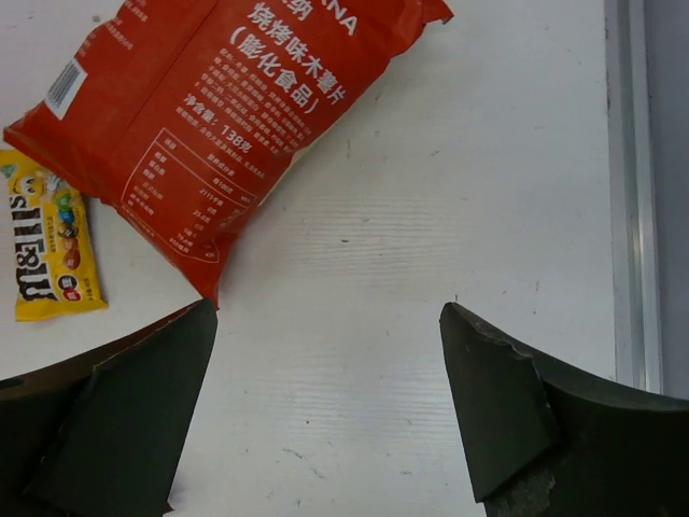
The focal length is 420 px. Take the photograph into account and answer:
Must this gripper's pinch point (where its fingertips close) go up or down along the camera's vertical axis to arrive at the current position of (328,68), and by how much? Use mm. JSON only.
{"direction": "up", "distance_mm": 128}

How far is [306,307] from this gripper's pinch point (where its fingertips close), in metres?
0.17

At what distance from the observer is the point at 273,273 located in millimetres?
316

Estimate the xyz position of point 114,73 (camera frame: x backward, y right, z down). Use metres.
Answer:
(-0.234, -0.129, -0.107)

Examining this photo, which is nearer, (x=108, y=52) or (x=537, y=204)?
(x=108, y=52)

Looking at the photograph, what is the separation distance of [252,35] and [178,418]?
0.20m

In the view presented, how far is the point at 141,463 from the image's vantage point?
0.10 meters

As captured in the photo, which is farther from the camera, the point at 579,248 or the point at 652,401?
the point at 579,248

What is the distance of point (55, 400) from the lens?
6.8 centimetres

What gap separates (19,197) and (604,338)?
1.417 ft

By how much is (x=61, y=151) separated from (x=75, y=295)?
109 mm

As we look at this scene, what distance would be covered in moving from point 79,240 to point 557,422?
0.34m

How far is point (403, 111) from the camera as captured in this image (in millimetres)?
311

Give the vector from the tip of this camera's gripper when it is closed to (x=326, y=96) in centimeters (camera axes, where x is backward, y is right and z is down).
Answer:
(-9.8, -0.4, -11.6)

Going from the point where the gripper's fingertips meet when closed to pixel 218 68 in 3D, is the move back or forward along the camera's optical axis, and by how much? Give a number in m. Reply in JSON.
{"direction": "forward", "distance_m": 0.077}

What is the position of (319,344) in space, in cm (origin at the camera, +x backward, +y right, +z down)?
(-31.2, -1.9, 5.8)

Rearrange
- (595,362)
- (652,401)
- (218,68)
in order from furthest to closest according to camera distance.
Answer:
(595,362) → (218,68) → (652,401)

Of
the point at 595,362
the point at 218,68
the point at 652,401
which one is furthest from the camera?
the point at 595,362

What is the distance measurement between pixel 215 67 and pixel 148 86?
40 millimetres

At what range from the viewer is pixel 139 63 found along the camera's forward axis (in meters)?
0.23

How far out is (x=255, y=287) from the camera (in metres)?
0.32

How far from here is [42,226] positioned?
304 mm

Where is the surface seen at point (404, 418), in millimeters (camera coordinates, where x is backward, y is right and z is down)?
(-305, 43, 111)

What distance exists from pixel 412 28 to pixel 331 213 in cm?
13.2

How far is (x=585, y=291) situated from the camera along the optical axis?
0.978 feet

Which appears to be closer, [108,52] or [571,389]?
[571,389]

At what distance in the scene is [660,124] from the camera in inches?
11.84
